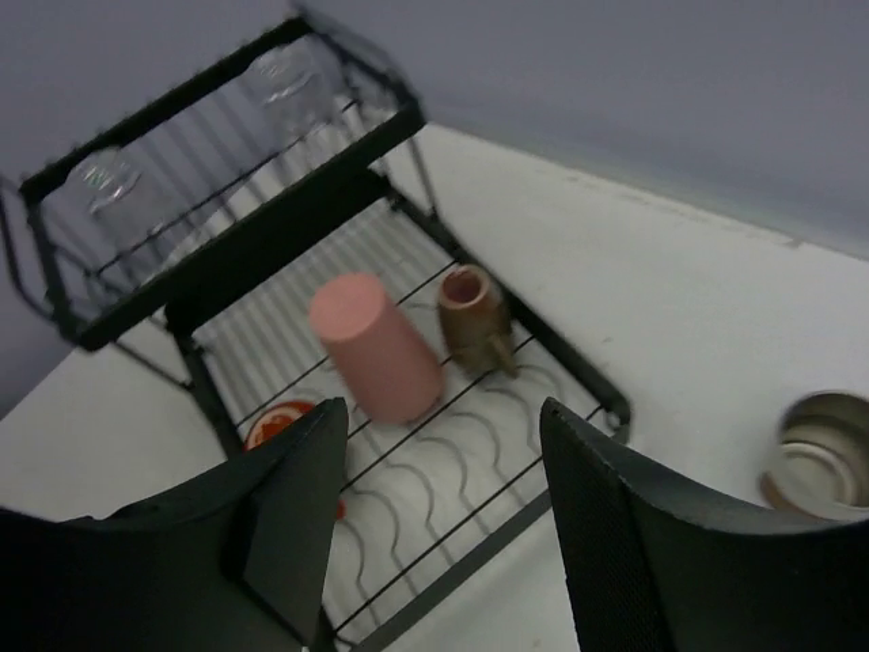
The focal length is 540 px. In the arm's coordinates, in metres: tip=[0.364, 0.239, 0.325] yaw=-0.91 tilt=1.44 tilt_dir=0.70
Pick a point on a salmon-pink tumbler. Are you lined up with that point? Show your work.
Salmon-pink tumbler: pixel (384, 360)
Spot straight below the gripper: (547, 569)
Offset right in the picture ≈ -0.099 m
Offset up in the picture ≈ 0.134 m
Picture right, in the arm's axes = (cos(yaw), sin(yaw)) = (cos(-0.91), sin(-0.91)) = (0.614, -0.790)
Picture up, in the arm's axes = (-sin(yaw), cos(yaw)) = (0.790, 0.614)
Move = offset right × picture right + offset up × picture up = -0.099 × (0.614, -0.790) + 0.134 × (0.790, 0.614) = (0.045, 0.160) m
Goal = tip + move = (0.364, 0.239) + (0.045, 0.160) = (0.409, 0.399) m
Length of the move = √(0.045² + 0.160²) = 0.166 m
Lined up (within 0.02 m)? 0.166 ≥ 0.02, so no
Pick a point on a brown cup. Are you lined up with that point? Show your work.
Brown cup: pixel (471, 309)
Spot straight below the gripper: (547, 569)
Offset right in the picture ≈ -0.032 m
Offset up in the picture ≈ 0.174 m
Picture right, in the arm's axes = (cos(yaw), sin(yaw)) = (cos(-0.91), sin(-0.91)) = (0.614, -0.790)
Picture up, in the arm's axes = (-sin(yaw), cos(yaw)) = (0.790, 0.614)
Move = offset right × picture right + offset up × picture up = -0.032 × (0.614, -0.790) + 0.174 × (0.790, 0.614) = (0.118, 0.132) m
Goal = tip + move = (0.364, 0.239) + (0.118, 0.132) = (0.482, 0.371) m
Length of the move = √(0.118² + 0.132²) = 0.177 m
Lined up (within 0.02 m)? 0.177 ≥ 0.02, so no
